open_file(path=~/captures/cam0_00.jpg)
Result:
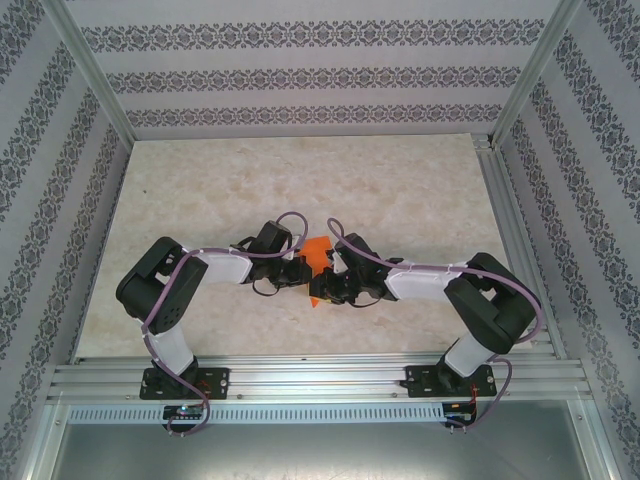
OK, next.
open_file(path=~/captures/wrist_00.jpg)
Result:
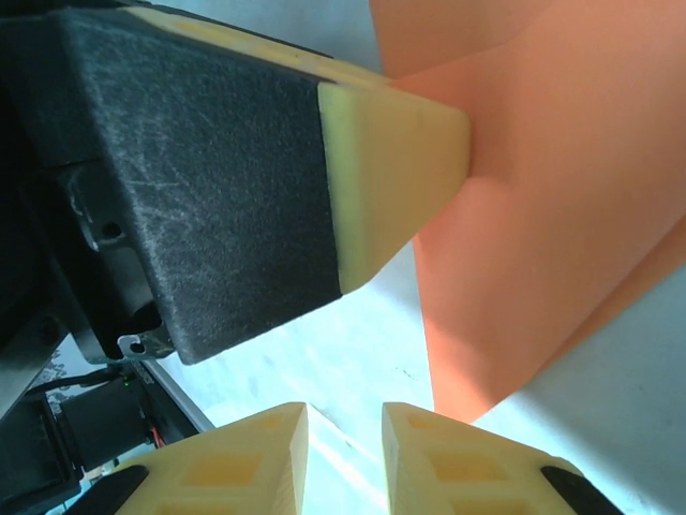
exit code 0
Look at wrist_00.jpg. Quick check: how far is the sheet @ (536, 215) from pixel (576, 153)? About 1.4 centimeters, straight-line.
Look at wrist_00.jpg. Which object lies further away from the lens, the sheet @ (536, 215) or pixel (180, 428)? Farther: pixel (180, 428)
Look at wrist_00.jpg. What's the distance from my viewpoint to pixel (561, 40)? 7.4 centimeters, roughly.
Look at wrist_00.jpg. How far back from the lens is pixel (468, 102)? 8.9 centimeters, roughly.
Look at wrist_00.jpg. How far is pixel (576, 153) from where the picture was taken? Estimated at 7.7 centimeters.
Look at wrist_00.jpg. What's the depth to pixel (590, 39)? 7.0 centimeters, roughly.
